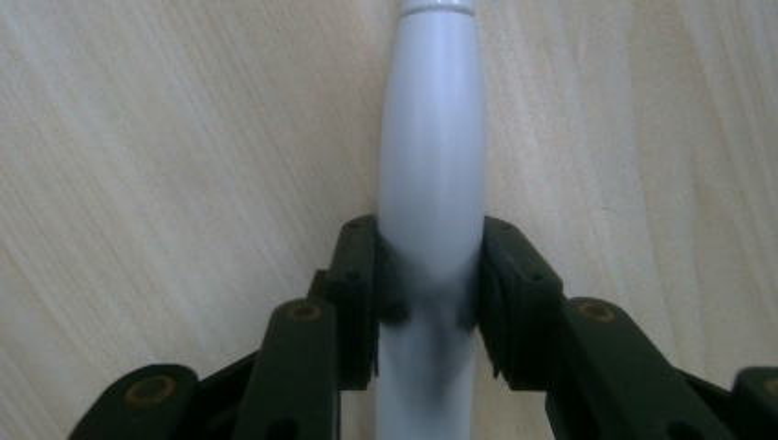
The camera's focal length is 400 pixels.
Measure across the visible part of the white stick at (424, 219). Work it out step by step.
True span ~ 2.1 cm
Endpoints: (378, 218), (481, 221)
Span in pixels = sqrt((481 - 378)**2 + (221 - 218)**2) = 103 px
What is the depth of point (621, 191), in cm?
10.7
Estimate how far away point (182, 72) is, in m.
0.100
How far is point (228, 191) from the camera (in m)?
0.108
